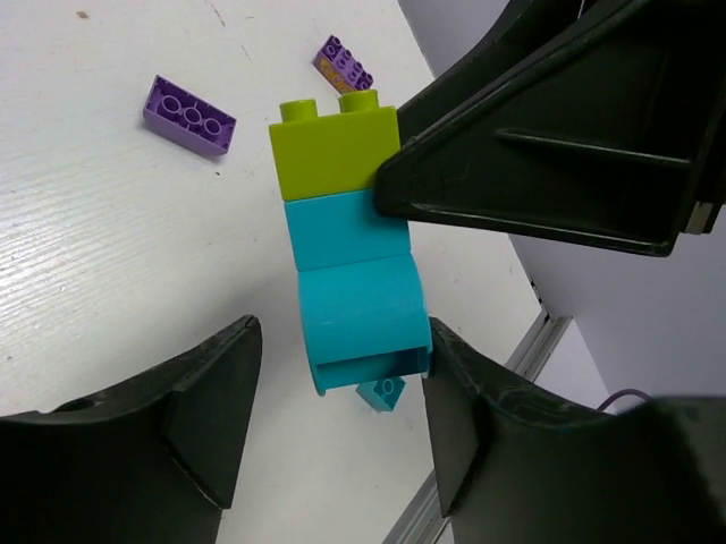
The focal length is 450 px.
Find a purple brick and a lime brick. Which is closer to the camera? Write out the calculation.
Purple brick: pixel (175, 113), depth ≈ 31.9 cm
Lime brick: pixel (331, 153), depth ≈ 11.2 cm
Compare the depths: 11.2 < 31.9
Closer: lime brick
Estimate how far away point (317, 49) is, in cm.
45.1
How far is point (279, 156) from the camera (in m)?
0.11
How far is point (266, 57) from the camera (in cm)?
40.7
